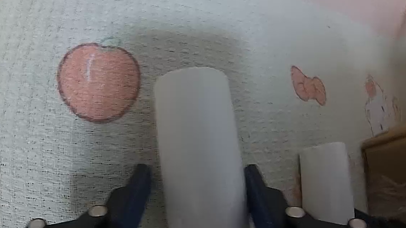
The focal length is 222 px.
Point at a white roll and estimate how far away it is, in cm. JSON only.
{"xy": [201, 168], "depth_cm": 9.7}
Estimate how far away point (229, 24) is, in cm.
19.3
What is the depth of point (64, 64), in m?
0.125
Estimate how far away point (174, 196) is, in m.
0.099
